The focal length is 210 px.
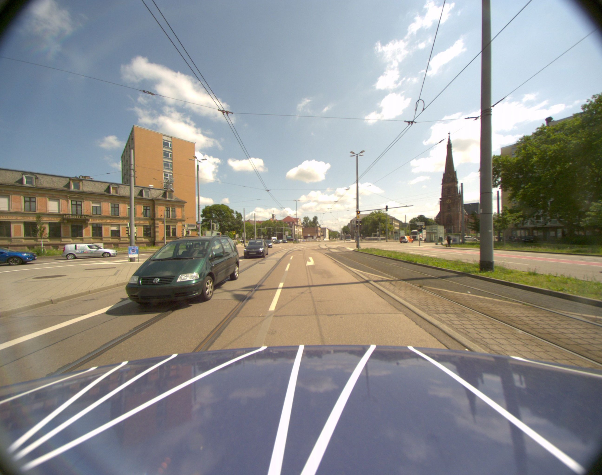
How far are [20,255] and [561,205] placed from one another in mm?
64412

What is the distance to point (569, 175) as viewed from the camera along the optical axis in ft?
86.1

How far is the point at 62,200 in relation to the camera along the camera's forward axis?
123 ft

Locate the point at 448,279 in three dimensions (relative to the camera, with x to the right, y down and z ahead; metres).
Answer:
(5.71, 1.54, 8.26)

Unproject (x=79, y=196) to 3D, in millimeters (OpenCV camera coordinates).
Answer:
(-40976, -7983, 38815)

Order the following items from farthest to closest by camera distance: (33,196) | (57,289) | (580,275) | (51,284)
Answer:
(33,196) → (580,275) → (51,284) → (57,289)

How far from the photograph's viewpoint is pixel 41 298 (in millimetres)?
6306

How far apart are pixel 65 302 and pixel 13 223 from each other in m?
48.4

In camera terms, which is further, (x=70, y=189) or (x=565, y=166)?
(x=70, y=189)

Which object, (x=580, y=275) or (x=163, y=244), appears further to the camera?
(x=163, y=244)

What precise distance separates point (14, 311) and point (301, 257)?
1616cm

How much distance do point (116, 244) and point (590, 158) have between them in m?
73.2

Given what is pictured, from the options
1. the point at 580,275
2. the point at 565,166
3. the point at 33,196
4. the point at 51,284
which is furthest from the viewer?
the point at 33,196

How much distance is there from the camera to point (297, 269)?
11821mm

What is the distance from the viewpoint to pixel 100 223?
4094 centimetres

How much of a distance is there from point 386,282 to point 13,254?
28400 mm

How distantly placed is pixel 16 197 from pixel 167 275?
52292 mm

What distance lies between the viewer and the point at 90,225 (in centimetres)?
3999

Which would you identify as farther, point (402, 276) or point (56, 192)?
point (56, 192)

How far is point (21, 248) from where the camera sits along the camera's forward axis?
34302 mm

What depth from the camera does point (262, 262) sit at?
15.9 metres

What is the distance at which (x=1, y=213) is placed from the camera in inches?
1299

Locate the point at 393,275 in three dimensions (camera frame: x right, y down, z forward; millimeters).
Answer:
(4096, 1605, 9519)
